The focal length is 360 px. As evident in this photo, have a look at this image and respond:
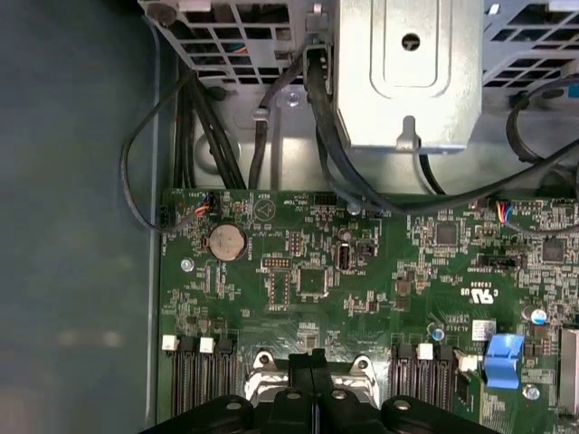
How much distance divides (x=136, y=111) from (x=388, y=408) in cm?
17.0

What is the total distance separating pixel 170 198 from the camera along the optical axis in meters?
0.208

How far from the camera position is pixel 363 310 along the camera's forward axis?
20.2cm

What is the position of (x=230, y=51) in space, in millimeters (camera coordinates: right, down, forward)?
(-27, -80, 170)

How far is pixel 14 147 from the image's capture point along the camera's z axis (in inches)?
4.20

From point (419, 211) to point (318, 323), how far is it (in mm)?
83

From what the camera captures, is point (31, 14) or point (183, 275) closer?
point (31, 14)

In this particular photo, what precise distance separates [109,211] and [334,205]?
11.2cm

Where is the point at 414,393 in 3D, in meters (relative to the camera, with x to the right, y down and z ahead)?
(0.070, 0.096, 0.197)

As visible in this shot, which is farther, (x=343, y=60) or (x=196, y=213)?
(x=196, y=213)

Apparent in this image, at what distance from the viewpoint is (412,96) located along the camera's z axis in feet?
0.394

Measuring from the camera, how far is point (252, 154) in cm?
22.2

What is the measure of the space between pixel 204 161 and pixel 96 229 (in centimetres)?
8.8

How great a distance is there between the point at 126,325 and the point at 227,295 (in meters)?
0.055

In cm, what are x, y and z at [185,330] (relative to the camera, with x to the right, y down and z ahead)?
(-5.9, 6.4, 20.8)

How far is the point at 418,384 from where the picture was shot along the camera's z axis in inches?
7.72

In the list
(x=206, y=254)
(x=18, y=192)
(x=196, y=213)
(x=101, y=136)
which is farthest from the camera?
(x=206, y=254)

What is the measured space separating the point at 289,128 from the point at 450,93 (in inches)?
4.46

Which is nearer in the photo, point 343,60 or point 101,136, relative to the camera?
point 343,60

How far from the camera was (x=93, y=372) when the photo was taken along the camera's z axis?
15.0 cm

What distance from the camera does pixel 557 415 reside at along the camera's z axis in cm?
19.5

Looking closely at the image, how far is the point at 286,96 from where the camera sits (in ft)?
0.704

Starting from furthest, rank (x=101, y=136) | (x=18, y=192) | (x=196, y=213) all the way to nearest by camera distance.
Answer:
(x=196, y=213), (x=101, y=136), (x=18, y=192)
